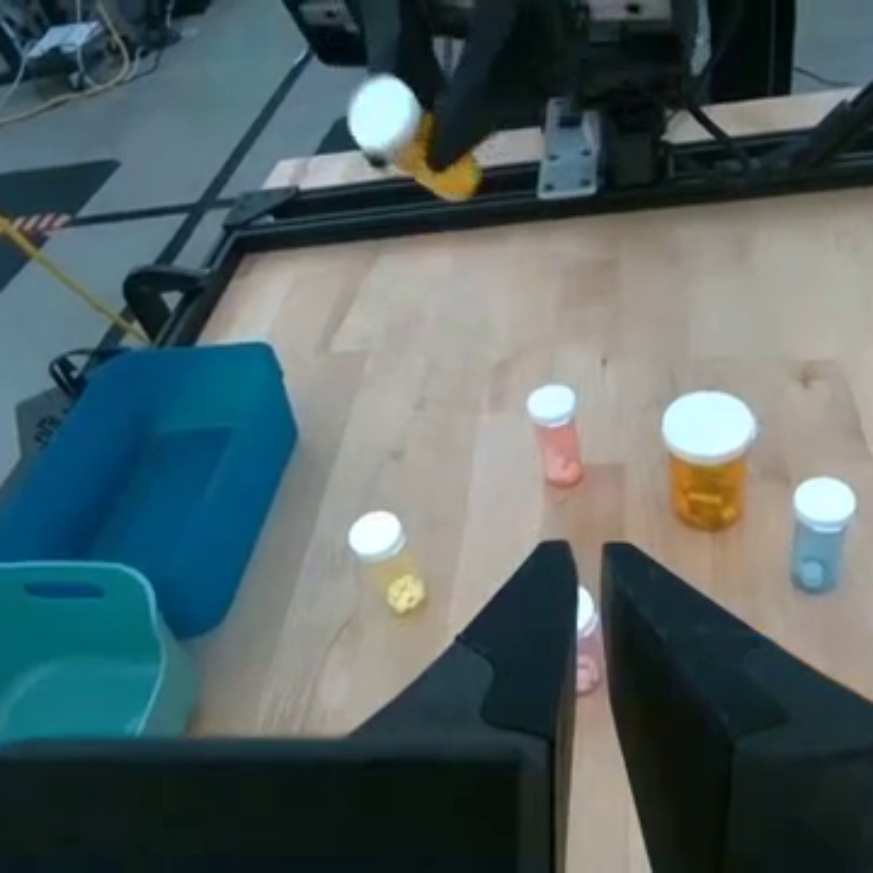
What distance lies between the small bottle at (x=551, y=401) and the tips of the gripper, in centimetres?
Answer:
32.5 cm
